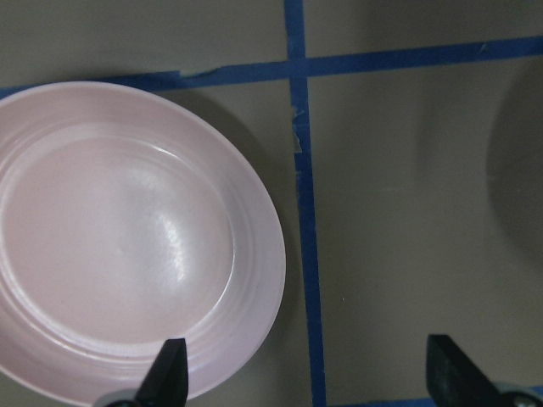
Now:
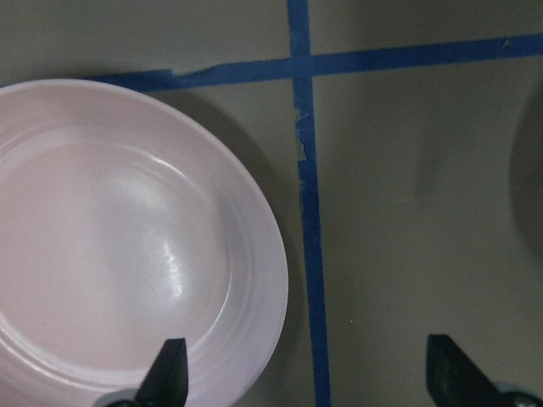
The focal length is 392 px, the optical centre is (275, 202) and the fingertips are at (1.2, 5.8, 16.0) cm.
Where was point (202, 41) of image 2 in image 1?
[207, 46]
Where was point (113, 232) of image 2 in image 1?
[126, 218]
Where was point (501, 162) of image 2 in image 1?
[480, 154]
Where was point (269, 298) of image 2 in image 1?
[268, 277]
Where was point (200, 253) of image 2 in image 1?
[206, 237]
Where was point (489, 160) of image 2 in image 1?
[469, 153]
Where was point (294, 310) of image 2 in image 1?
[291, 287]
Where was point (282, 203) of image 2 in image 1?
[280, 192]
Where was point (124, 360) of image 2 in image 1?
[136, 334]
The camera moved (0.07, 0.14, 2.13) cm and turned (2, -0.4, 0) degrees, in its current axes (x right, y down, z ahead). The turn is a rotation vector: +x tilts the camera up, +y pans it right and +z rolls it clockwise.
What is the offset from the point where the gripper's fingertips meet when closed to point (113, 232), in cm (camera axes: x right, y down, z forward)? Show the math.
Same point in image 1: (126, 218)
Lens distortion: small
With the camera's turn undone = (126, 218) rotated by (-2, 0.4, 0) degrees = (129, 232)
Shift in x = 129 - 113 = 16 px
Pixels from centre = 129 - 275 = -146 px
Depth = (focal length × move right - pixels from centre × move ahead) / shift = (392 × 0.07 - (-146) × 2.13) / 16 = (27.44 - (-310.98)) / 16 = 338.42 / 16 = 21.2 cm
Right of the camera = (x - centre x) × depth / focal length = (113 - 275) × 21.2 / 392 = -8.8 cm
Down from the camera = (y - centre y) × depth / focal length = (232 - 202) × 21.2 / 392 = 1.6 cm
Offset = (right, down, depth) - fingertips = (-8.8, 1.6, 21.2) - (1.2, 5.8, 16.0) = (-10.0, -4.2, 5.2) cm
Between the fingers? no
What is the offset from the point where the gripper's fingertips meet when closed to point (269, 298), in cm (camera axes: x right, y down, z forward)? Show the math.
Same point in image 1: (268, 277)
Lens distortion: small
With the camera's turn undone = (268, 277) rotated by (-2, 0.4, 0) degrees = (271, 291)
Shift in y = 291 - 298 = -7 px, too small to triangulate
Depth by eye ≈ 21.7 cm
Right of the camera = (x - centre x) × depth / focal length = (269 - 275) × 21.7 / 392 = -0.3 cm
Down from the camera = (y - centre y) × depth / focal length = (298 - 202) × 21.7 / 392 = 5.3 cm
Offset = (right, down, depth) - fingertips = (-0.3, 5.3, 21.7) - (1.2, 5.8, 16.0) = (-1.5, -0.5, 5.7) cm
Between the fingers? no
